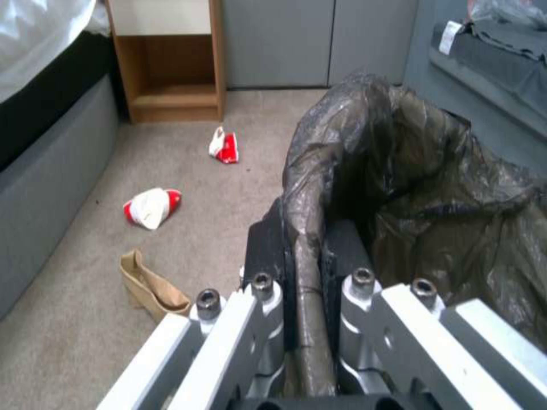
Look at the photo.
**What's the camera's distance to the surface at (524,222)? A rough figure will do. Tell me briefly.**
Estimated at 17 cm.

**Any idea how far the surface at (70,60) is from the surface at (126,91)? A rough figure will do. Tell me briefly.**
Close to 36 cm.

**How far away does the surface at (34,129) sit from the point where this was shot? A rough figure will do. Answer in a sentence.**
I'd say 68 cm.

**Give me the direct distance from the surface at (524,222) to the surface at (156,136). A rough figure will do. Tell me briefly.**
About 118 cm.

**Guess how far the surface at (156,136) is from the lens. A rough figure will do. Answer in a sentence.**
It's roughly 115 cm from the lens.

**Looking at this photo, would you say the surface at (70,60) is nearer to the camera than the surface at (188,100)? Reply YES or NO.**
YES

